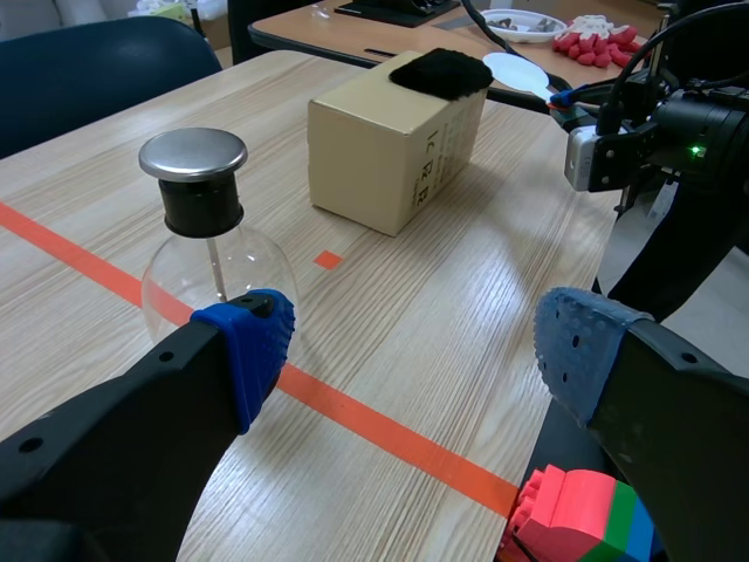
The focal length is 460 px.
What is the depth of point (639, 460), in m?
0.09
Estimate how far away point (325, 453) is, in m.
0.27
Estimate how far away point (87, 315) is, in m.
0.34
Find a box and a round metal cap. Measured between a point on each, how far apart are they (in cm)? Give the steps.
Box: at (389, 143), depth ≈ 36.8 cm
Round metal cap: at (183, 155), depth ≈ 21.3 cm
Offset across the image ≈ 11.4 cm
Depth offset = 36.8 − 21.3 = 15.5 cm
Total distance = √(offset across the image² + depth offset²) = √(11.4² + 15.5²) = 19.2 cm
